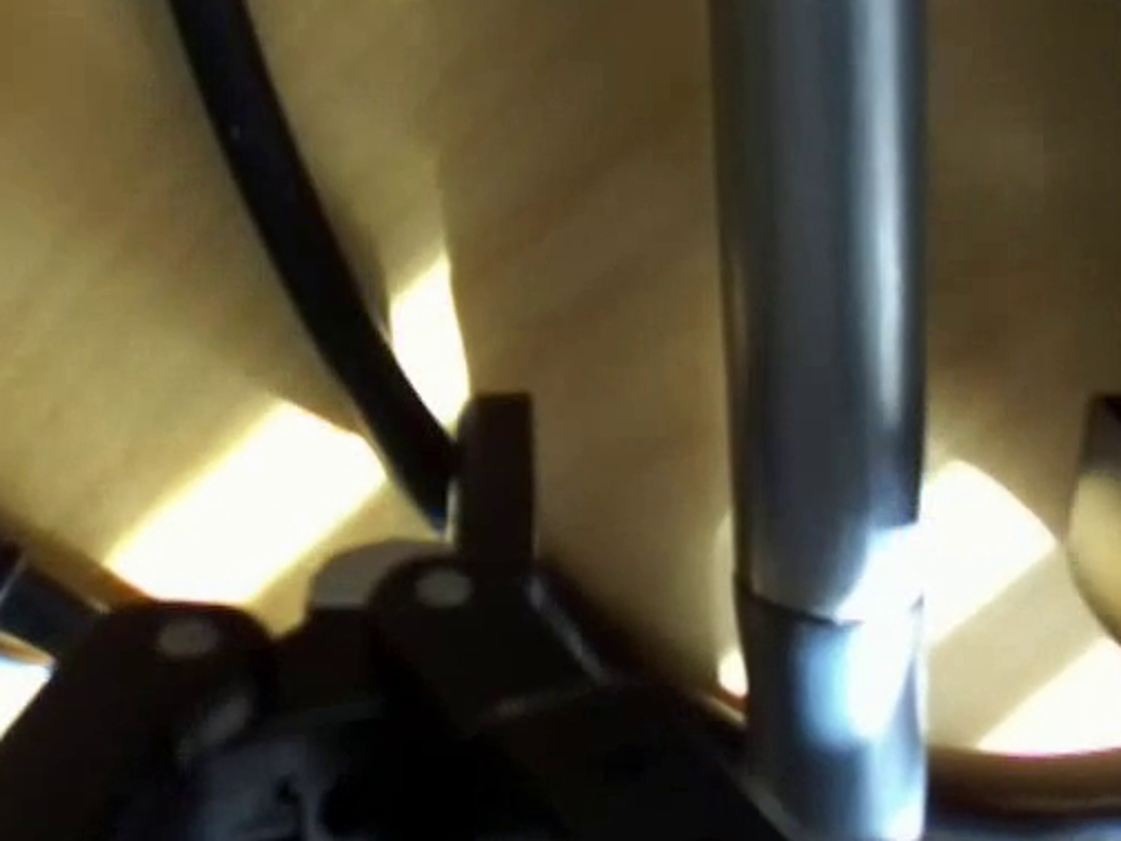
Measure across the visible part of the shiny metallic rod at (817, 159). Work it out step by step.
True size ≈ 1.8 cm
Edges: (720, 163), (922, 156)
Size in pixels = sqrt((922 - 720)^2 + (163 - 156)^2) = 202 px
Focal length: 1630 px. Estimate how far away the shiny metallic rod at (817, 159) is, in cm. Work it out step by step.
Distance = focal length * true size / size in pixels = 1630 * 1.8 / 202 = 14.5 cm
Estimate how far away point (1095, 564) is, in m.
0.164
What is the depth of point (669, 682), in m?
0.190
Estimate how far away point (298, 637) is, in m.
0.126
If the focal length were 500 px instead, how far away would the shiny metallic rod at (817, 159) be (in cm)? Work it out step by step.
Distance = focal length * true size / size in pixels = 500 * 1.8 / 202 = 4.5 cm
